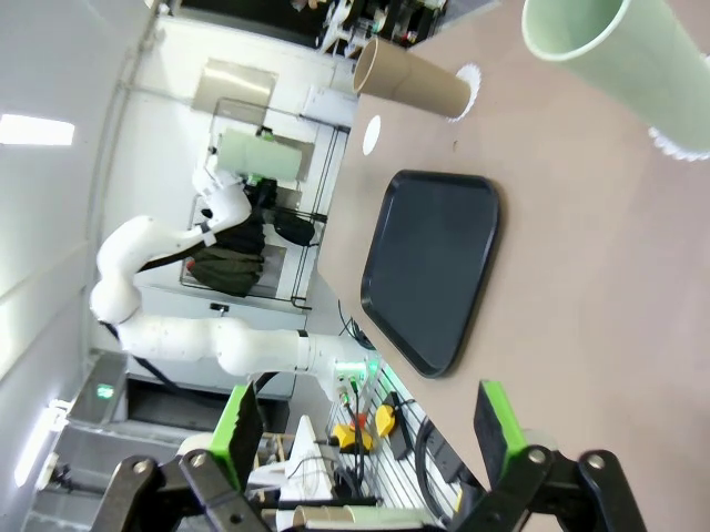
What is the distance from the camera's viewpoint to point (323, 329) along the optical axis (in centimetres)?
383.2

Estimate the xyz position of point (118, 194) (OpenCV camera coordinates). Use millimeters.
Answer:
(-2550, -927, 3723)

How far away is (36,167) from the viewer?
2121 millimetres

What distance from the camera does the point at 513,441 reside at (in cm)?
9.8

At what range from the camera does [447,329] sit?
0.500 metres

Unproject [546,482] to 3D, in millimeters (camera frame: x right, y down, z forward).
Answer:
(49, 52, 86)

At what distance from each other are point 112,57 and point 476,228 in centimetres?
394.5

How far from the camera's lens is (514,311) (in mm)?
394

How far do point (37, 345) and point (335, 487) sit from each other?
3.060 metres

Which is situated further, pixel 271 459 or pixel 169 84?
pixel 169 84

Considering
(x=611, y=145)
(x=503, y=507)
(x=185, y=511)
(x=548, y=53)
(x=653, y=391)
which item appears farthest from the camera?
(x=611, y=145)

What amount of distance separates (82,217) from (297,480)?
352.8cm

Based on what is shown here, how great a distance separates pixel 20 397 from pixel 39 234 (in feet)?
4.225

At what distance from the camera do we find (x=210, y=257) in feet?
12.765

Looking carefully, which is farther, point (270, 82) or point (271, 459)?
point (270, 82)

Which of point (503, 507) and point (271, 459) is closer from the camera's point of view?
point (503, 507)

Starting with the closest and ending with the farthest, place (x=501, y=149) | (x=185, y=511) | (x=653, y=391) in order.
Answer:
(x=185, y=511) < (x=653, y=391) < (x=501, y=149)

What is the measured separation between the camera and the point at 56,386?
9.911 ft

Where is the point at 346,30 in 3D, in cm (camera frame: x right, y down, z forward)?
(-7.2, -192.6, 267.7)

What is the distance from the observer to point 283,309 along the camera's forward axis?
14.302ft

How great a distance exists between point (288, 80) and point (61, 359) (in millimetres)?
3729

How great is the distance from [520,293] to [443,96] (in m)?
0.306

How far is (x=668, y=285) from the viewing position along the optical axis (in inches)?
9.17
